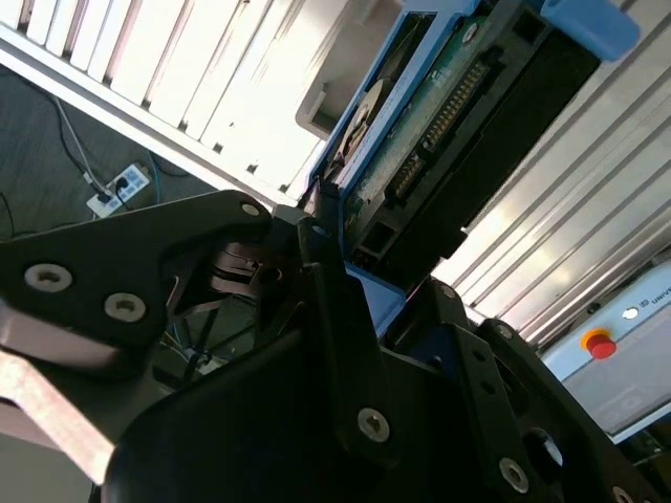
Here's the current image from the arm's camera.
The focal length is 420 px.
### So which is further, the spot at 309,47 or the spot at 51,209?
The spot at 51,209.

